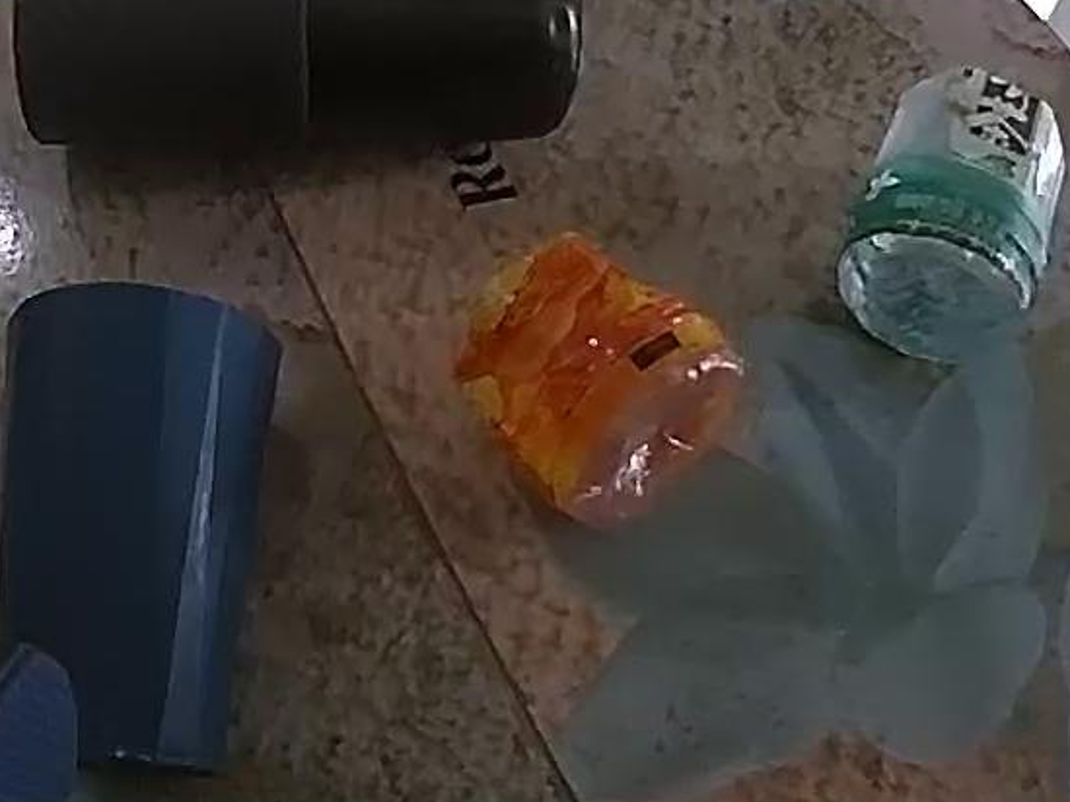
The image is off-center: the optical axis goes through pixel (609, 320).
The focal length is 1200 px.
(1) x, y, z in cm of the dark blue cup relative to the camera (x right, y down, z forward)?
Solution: [-10.9, 5.1, 26.3]
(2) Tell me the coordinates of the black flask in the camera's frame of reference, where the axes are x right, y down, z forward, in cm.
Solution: [-8.9, -7.6, 34.6]
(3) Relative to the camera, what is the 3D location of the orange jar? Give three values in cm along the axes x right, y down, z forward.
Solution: [0.1, 2.2, 29.6]
